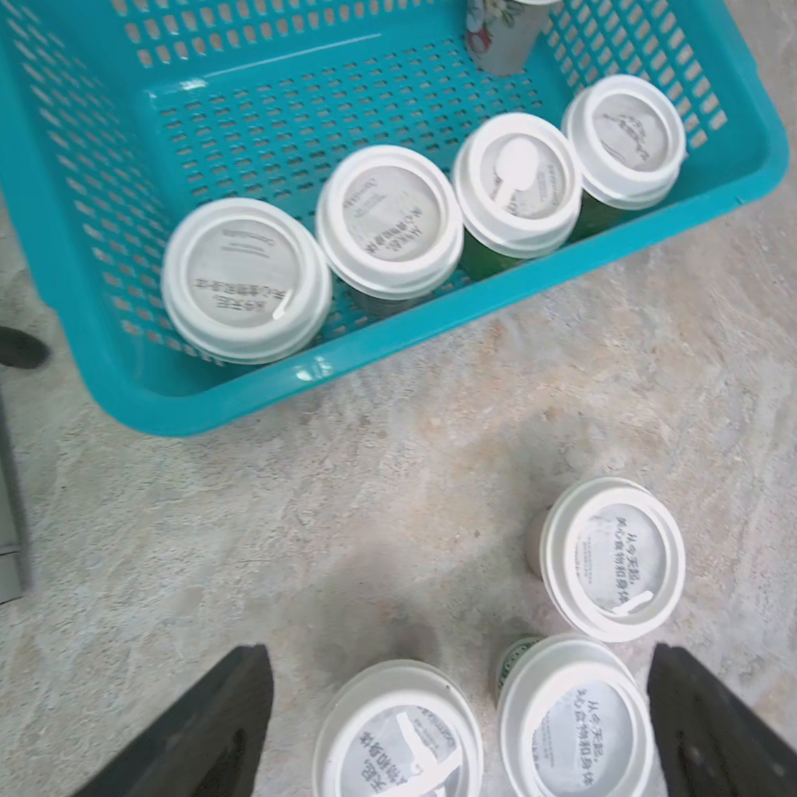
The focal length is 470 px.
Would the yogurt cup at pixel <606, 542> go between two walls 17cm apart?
yes
